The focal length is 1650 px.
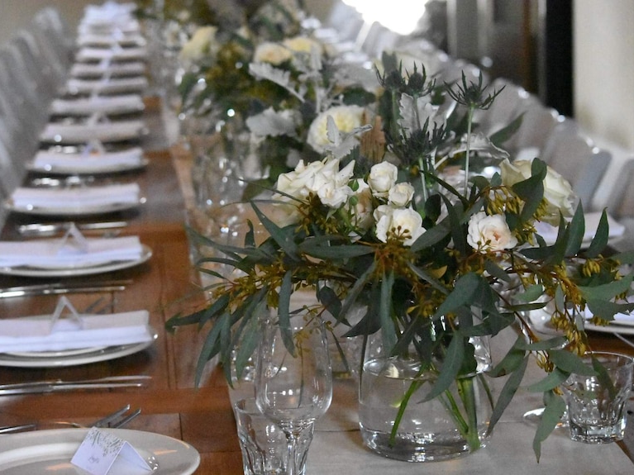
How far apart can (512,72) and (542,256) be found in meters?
10.5

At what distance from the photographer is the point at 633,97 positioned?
9.34 m

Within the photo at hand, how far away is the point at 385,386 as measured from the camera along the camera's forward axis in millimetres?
2133

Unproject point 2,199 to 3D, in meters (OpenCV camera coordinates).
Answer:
(-1.28, -0.15, 6.67)

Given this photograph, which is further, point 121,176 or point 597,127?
point 597,127

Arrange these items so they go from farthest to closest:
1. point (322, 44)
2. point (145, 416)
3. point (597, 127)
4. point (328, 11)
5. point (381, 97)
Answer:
point (328, 11) > point (597, 127) > point (322, 44) > point (381, 97) > point (145, 416)

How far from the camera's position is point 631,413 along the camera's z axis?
91.4 inches

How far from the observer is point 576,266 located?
6.43 ft

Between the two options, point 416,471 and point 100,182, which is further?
point 100,182

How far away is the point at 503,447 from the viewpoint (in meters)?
2.20

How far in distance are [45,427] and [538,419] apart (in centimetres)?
71

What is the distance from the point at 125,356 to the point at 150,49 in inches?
258

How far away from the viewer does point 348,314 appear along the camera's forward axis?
6.97 feet

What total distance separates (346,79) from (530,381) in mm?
1089

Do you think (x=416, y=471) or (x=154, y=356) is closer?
(x=416, y=471)

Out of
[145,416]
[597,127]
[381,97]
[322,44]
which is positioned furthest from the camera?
[597,127]

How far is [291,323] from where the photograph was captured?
2.00 metres

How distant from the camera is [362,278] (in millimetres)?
1867

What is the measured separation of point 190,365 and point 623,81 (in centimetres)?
713

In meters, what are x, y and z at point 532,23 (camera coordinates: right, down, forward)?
(1.51, -1.50, 11.52)

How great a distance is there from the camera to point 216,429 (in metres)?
2.37

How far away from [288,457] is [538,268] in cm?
38

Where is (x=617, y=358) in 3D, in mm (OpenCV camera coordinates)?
(401, 161, 2201)
